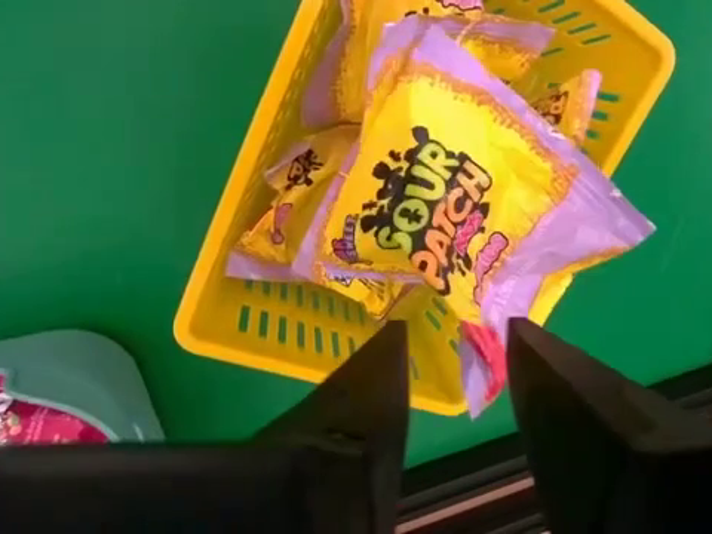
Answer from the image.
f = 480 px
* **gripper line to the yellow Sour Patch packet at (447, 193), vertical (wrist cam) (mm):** up by 32
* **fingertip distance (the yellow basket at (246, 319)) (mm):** 87
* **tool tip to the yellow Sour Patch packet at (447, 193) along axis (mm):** 16
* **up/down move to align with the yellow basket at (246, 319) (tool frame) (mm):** down by 20
